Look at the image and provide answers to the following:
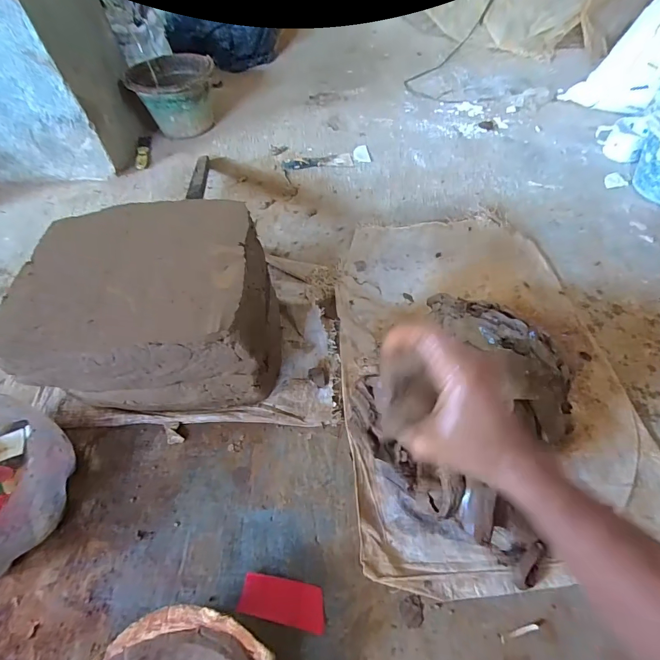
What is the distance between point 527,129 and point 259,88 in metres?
0.92

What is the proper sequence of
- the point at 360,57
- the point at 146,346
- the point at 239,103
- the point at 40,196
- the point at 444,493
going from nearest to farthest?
the point at 146,346 → the point at 444,493 → the point at 40,196 → the point at 239,103 → the point at 360,57

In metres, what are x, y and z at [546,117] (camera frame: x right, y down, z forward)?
(0.641, -0.631, 1.130)

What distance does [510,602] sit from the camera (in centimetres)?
47.0

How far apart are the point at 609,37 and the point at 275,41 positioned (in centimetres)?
117.6

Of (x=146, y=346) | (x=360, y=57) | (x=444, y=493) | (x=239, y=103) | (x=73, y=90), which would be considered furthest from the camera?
(x=360, y=57)

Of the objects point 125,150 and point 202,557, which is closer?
point 202,557

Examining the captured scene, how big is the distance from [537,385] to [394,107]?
1.07 m

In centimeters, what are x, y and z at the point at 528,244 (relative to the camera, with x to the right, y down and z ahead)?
(42.4, -18.2, 81.4)

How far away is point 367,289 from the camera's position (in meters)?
0.77

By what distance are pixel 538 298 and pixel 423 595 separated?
0.55 meters

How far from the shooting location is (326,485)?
0.56 m

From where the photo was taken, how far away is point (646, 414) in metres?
0.60

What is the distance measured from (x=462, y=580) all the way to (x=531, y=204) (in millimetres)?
798

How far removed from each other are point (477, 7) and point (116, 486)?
6.087ft

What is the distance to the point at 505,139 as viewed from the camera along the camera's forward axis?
106.5 cm

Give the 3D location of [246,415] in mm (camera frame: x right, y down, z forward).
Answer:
(-135, 137, 613)

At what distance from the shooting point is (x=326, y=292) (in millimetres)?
766

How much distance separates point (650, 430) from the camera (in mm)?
580

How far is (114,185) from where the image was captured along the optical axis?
3.340ft

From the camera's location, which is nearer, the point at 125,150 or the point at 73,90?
the point at 73,90

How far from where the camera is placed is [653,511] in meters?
0.51

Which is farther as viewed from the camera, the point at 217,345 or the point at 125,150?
the point at 125,150
